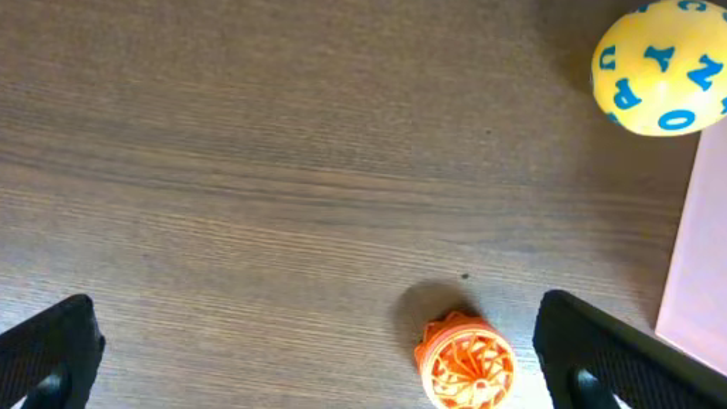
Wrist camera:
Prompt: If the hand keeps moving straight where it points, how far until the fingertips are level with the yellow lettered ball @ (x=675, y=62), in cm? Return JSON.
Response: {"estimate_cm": 12.7}

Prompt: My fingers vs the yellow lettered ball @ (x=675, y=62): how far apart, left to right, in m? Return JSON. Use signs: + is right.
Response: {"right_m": 0.156}

